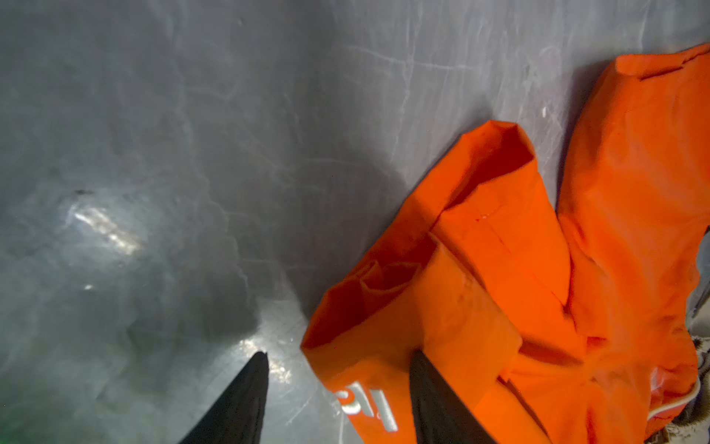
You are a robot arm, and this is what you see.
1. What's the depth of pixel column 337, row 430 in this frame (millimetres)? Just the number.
134
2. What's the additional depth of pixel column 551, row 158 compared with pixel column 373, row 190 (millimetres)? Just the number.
52
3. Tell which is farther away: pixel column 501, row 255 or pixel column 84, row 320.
pixel column 501, row 255
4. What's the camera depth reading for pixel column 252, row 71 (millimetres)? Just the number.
87
